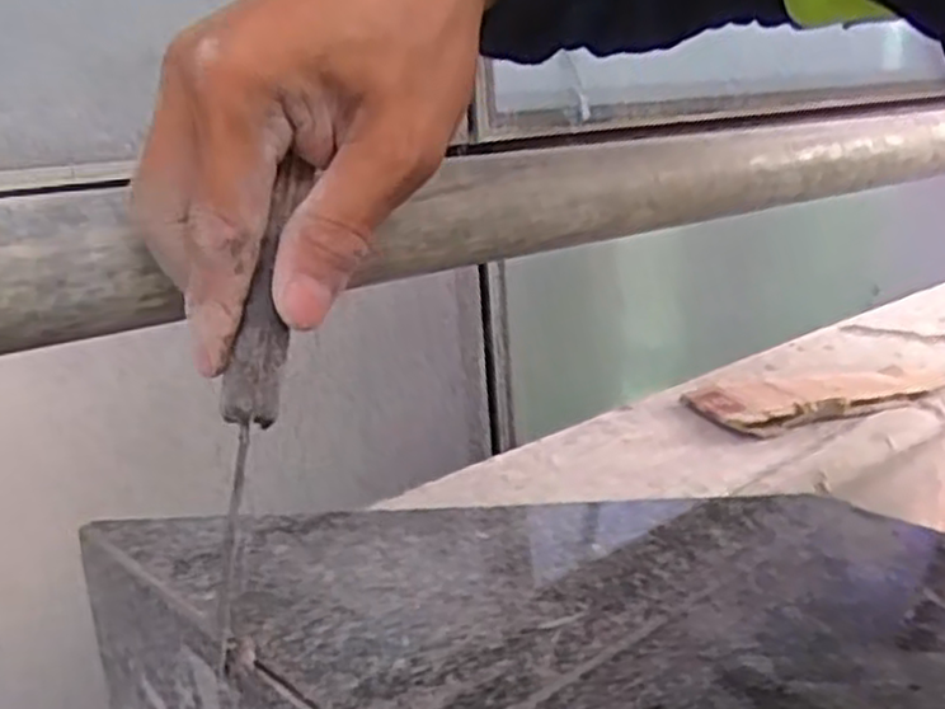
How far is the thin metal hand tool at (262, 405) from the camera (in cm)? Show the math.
Edges: (299, 156), (218, 675)
Real size across the line of sight ~ 15.2 cm
Size in the image = sqrt((299 - 218)**2 + (675 - 156)**2) = 525 px
Focal length ~ 930 px
Depth = focal length * real size / size in the image = 930 * 15.2 / 525 = 26.9 cm
